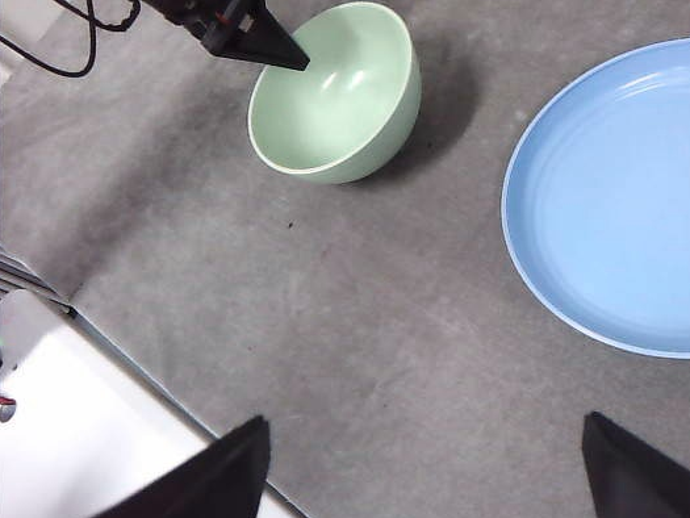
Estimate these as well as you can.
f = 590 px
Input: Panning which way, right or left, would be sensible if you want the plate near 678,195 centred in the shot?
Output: right
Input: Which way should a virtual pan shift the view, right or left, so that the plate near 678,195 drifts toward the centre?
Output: right
